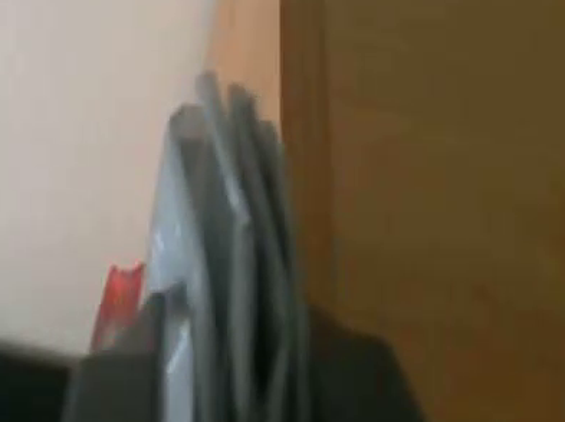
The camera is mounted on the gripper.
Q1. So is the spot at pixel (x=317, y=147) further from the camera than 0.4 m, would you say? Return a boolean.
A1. false

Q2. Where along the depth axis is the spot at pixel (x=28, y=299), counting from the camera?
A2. I'd estimate 58.5 cm.

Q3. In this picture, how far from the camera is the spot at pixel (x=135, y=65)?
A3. About 43.6 cm from the camera.

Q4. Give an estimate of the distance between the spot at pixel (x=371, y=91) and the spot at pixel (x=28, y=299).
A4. I'd say 47.0 cm.

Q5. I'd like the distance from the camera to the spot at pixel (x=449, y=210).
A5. Around 18.0 cm.

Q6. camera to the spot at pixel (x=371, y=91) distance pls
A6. Maybe 19.2 cm.

